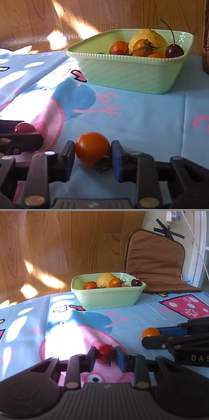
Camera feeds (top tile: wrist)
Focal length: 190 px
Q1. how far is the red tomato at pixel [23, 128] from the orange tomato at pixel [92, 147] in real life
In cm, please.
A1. Somewhere around 8.4cm.

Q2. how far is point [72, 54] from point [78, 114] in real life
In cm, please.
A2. Somewhere around 8.5cm.

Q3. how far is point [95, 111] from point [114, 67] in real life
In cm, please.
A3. Somewhere around 6.0cm.

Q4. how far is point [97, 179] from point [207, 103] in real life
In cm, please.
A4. Somewhere around 15.4cm.

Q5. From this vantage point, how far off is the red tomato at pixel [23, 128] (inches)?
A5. 7.0in, roughly.

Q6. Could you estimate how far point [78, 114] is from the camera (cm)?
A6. About 22.2cm from the camera.

